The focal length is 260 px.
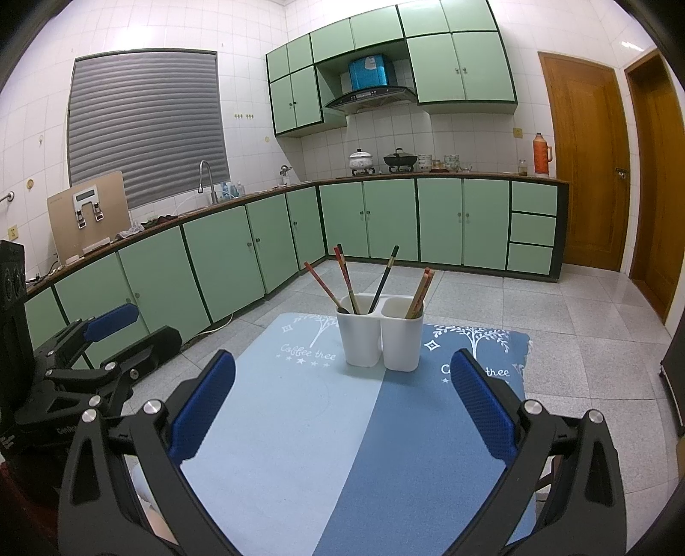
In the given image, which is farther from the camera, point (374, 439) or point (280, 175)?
point (280, 175)

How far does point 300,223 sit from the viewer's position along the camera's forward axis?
7.207 feet

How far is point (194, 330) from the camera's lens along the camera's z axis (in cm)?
146.5

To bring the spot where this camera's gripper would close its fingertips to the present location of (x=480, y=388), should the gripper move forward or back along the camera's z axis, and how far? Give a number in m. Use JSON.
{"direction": "back", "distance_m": 0.048}

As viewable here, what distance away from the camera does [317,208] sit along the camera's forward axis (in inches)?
93.96

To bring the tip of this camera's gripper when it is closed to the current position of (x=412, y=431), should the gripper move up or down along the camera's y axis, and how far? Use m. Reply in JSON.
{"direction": "down", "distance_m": 0.190}

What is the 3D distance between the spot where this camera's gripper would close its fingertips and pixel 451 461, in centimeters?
29.5

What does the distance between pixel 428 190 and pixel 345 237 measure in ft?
2.956

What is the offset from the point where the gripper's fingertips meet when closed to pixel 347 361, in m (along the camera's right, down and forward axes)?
(0.008, 0.122, 0.367)

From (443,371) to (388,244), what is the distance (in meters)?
1.854

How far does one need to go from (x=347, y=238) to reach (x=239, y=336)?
1.342 metres

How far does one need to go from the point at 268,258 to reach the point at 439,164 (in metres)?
1.526

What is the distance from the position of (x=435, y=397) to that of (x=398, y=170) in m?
2.137

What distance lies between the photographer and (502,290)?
1.609 metres

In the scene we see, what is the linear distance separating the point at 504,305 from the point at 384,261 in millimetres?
1143

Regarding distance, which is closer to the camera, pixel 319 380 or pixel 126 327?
pixel 319 380

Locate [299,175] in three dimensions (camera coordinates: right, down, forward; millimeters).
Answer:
(-509, -1212, 2850)

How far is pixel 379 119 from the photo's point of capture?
2.233 meters

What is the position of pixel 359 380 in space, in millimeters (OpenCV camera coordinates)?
(31, 182, 453)

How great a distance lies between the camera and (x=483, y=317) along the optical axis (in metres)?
1.370

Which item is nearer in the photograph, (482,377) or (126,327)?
(482,377)

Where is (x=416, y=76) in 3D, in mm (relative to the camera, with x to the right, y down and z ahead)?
(572, -1576, 1520)

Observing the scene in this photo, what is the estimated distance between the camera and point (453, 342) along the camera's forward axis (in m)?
0.503

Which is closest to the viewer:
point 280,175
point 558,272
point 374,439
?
point 374,439

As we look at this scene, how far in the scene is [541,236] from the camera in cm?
148.5

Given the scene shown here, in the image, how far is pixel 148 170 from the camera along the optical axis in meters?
1.440

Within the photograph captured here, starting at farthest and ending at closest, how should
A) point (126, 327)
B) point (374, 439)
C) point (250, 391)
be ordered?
point (126, 327), point (250, 391), point (374, 439)
